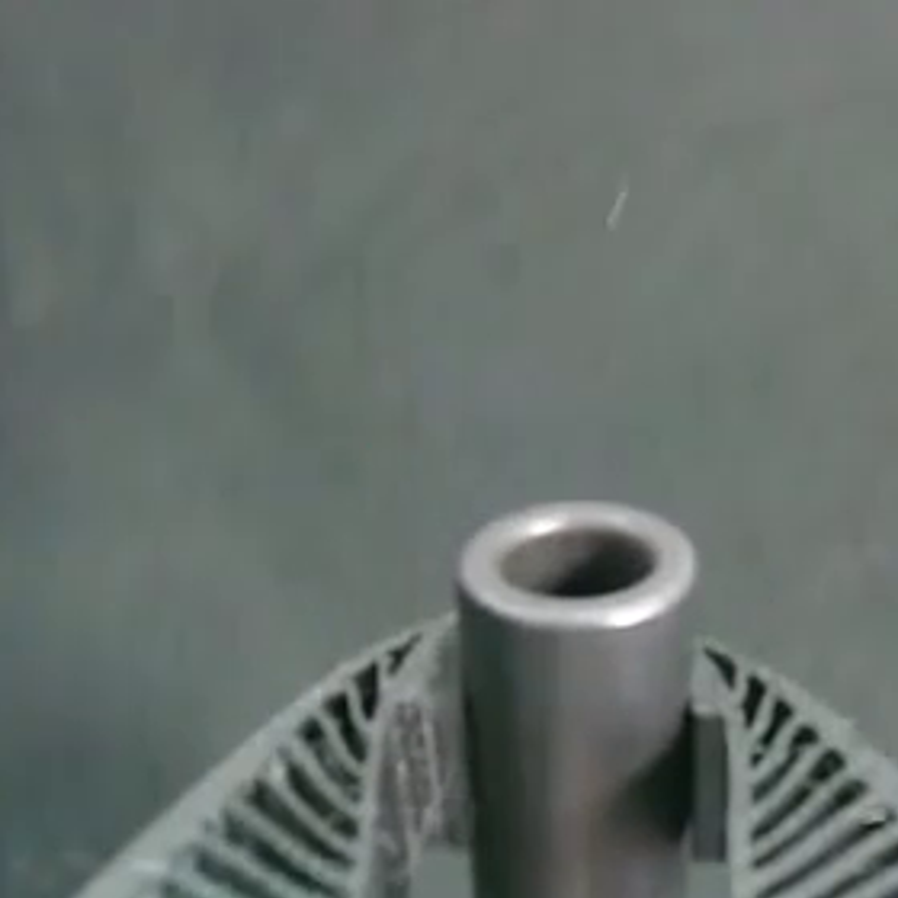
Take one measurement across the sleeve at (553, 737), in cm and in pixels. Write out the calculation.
True size ≈ 1.8 cm
Edge pixels: (466, 737), (681, 737)
Size in pixels = 681 − 466 = 215 px
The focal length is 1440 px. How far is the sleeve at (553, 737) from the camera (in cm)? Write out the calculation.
Distance = focal length × true size / size in pixels = 1440 × 1.8 / 215 = 12.1 cm
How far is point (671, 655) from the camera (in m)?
0.12
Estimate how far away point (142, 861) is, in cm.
9.5
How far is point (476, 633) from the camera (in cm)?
11.7
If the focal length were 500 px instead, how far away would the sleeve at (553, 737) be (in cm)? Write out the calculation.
Distance = focal length × true size / size in pixels = 500 × 1.8 / 215 = 4.2 cm
